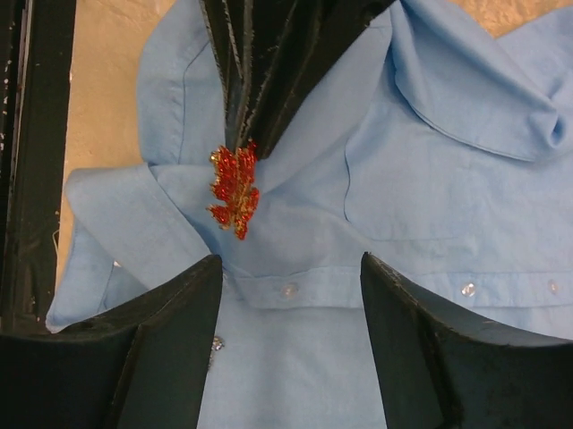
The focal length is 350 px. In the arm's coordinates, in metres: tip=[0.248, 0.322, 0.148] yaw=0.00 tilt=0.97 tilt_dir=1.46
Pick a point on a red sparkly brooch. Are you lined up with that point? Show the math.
Red sparkly brooch: pixel (234, 188)
Going straight down, the gripper lands at: (265, 256)
Error right in the image ~ -0.024 m
Error up in the image ~ 0.032 m
Image right, in the arm's axes = (cos(yaw), sin(yaw)) = (cos(0.00), sin(0.00)) = (1.000, 0.000)
Image up, in the arm's axes = (-sin(yaw), cos(yaw)) = (0.000, 1.000)
Move = error right * image right + error up * image up = -0.024 * (1.000, 0.000) + 0.032 * (0.000, 1.000) = (-0.024, 0.032) m
New position = tip + move = (0.248, 0.322) + (-0.024, 0.032) = (0.224, 0.354) m
Distance to move = sqrt((-0.024)**2 + 0.032**2) = 0.040 m
Lined up (within 0.02 m)? 0.040 >= 0.02, so no
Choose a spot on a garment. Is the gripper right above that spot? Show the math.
Garment: pixel (424, 158)
Going straight down, the gripper lands at: (265, 256)
Error right in the image ~ 0.135 m
Error up in the image ~ 0.084 m
Image right, in the arm's axes = (cos(yaw), sin(yaw)) = (cos(0.00), sin(0.00)) = (1.000, 0.000)
Image up, in the arm's axes = (-sin(yaw), cos(yaw)) = (0.000, 1.000)
Move = error right * image right + error up * image up = 0.135 * (1.000, 0.000) + 0.084 * (0.000, 1.000) = (0.135, 0.084) m
New position = tip + move = (0.248, 0.322) + (0.135, 0.084) = (0.383, 0.406) m
Distance to move = sqrt(0.135**2 + 0.084**2) = 0.159 m
Lined up (within 0.02 m)? 0.159 >= 0.02, so no
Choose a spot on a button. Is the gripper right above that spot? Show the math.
Button: pixel (468, 290)
Going straight down, the gripper lands at: (265, 256)
Error right in the image ~ 0.173 m
Error up in the image ~ -0.029 m
Image right, in the arm's axes = (cos(yaw), sin(yaw)) = (cos(0.00), sin(0.00)) = (1.000, 0.000)
Image up, in the arm's axes = (-sin(yaw), cos(yaw)) = (0.000, 1.000)
Move = error right * image right + error up * image up = 0.173 * (1.000, 0.000) + (-0.029) * (0.000, 1.000) = (0.173, -0.029) m
New position = tip + move = (0.248, 0.322) + (0.173, -0.029) = (0.421, 0.293) m
Distance to move = sqrt(0.173**2 + (-0.029)**2) = 0.175 m
Lined up (within 0.02 m)? 0.175 >= 0.02, so no
